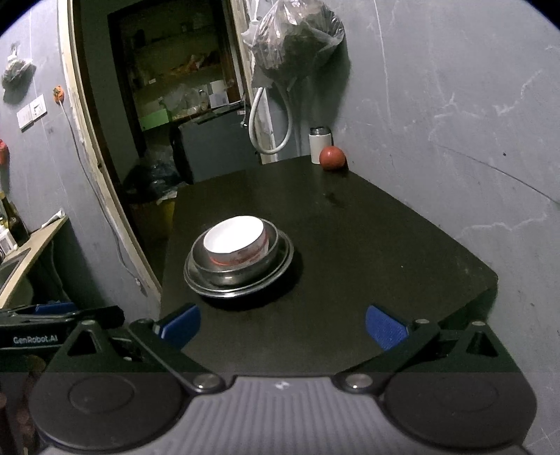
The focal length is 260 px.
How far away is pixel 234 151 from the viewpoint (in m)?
1.365

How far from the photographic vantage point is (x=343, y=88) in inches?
22.96

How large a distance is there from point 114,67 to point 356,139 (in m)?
2.205

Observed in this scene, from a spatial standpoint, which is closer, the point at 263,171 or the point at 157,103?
the point at 263,171

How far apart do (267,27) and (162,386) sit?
75.0 cm

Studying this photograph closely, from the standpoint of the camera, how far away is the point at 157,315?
4.356 feet

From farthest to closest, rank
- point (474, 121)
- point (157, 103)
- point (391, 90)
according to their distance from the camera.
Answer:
1. point (157, 103)
2. point (391, 90)
3. point (474, 121)

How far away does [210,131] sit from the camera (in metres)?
1.269

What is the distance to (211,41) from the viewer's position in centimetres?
169.1

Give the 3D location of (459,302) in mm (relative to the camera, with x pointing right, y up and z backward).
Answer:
(231, -84, -283)

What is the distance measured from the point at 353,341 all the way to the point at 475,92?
0.374 metres

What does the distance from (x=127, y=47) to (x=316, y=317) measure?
8.105 ft

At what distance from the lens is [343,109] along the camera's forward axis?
2.051ft

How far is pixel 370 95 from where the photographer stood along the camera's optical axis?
0.494 metres

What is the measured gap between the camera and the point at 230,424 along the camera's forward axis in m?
0.040

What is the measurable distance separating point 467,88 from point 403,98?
0.156 metres

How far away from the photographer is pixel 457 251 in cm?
36.2

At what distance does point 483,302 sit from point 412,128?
337mm

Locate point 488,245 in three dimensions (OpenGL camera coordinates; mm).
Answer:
(316, -10, -316)

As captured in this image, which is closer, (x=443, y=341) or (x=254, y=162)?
(x=443, y=341)

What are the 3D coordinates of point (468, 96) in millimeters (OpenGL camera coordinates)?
(264, 205, -263)

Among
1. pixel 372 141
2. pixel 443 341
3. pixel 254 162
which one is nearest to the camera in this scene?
pixel 443 341

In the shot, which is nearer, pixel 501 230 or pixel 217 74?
pixel 501 230
